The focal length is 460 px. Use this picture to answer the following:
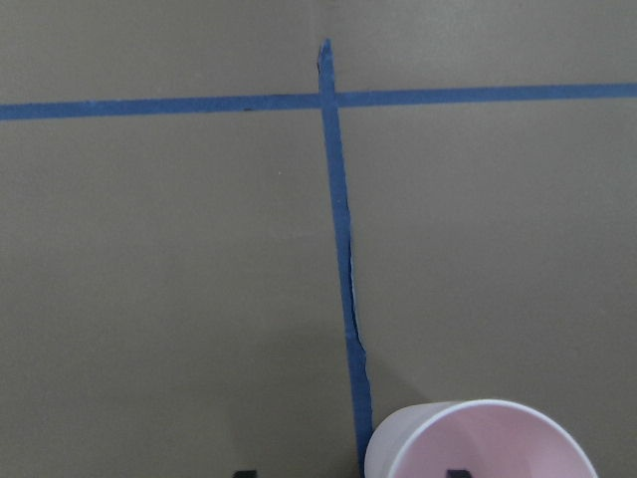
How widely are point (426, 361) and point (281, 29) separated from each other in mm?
213

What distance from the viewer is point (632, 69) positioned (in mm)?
298

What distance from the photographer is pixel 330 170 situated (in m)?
0.267

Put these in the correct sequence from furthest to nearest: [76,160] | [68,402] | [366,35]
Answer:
[366,35] > [76,160] > [68,402]

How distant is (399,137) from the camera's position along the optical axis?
10.74 inches

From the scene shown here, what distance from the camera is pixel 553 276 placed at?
0.856ft

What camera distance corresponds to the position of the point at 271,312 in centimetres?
24.4

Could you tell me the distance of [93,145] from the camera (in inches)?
10.07

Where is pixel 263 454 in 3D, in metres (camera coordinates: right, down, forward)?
(-0.028, 0.107, 0.232)

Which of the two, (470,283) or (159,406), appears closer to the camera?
(159,406)

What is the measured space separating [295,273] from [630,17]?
0.284 metres

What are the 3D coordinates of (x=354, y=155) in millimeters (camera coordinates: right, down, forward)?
(21, -50, 268)

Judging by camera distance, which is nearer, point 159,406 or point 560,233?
point 159,406

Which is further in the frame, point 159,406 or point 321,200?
point 321,200

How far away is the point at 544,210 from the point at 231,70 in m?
0.201

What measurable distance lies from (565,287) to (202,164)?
21.5cm

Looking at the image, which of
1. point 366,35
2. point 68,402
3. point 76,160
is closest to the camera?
point 68,402

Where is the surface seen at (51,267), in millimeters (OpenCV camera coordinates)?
(-139, 13, 240)

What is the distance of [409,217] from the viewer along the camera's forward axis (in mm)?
262

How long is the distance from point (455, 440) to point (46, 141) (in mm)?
269

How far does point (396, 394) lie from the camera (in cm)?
23.9

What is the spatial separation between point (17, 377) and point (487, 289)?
0.250m

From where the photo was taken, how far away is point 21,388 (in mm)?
231
